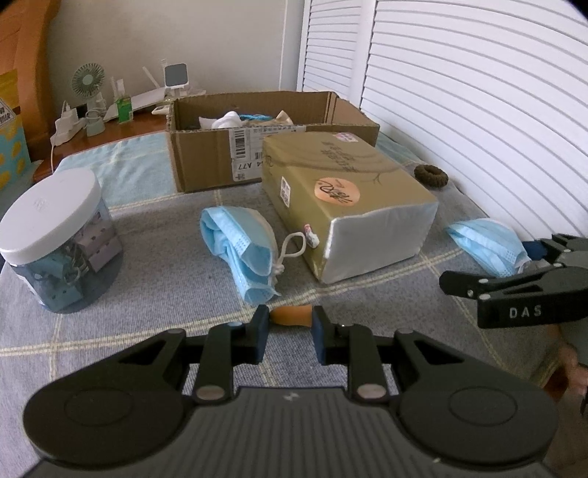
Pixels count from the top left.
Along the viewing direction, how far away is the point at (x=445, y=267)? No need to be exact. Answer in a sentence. The depth is 208 mm.
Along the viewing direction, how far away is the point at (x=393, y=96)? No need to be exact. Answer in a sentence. The depth is 411 mm.
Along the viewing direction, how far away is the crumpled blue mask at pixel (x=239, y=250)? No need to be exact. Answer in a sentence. The depth is 155 mm.
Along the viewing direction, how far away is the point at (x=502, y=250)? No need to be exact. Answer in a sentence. The depth is 178 mm.
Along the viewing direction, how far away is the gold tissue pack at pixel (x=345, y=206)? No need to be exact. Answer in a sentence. The depth is 157 mm.
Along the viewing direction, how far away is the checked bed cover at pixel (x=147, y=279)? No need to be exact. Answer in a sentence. The depth is 181 mm.
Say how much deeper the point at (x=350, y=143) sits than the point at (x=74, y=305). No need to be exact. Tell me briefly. by 73 mm
